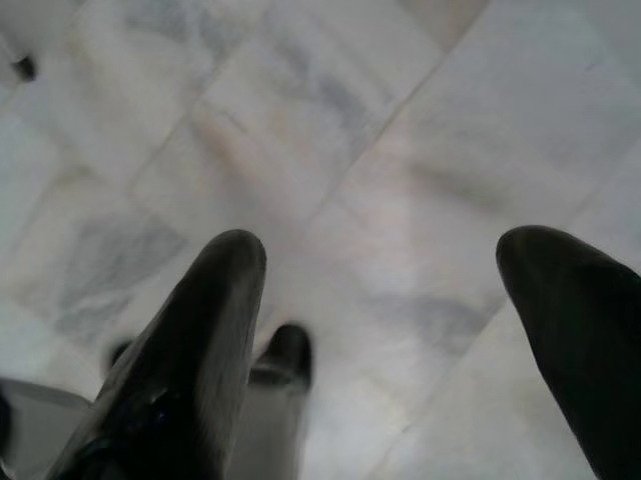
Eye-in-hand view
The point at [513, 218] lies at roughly 656 millimeters from the camera.
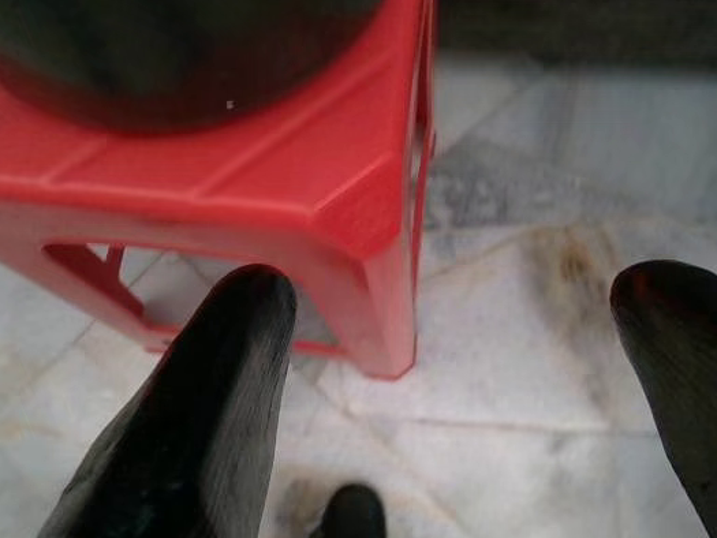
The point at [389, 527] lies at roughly 620 millimeters from the camera.
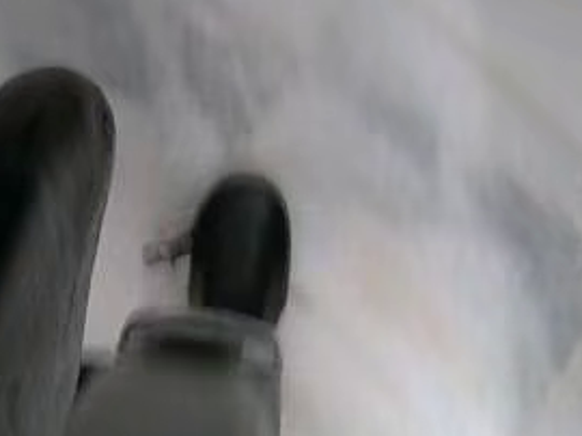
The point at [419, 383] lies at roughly 673 millimeters from the camera.
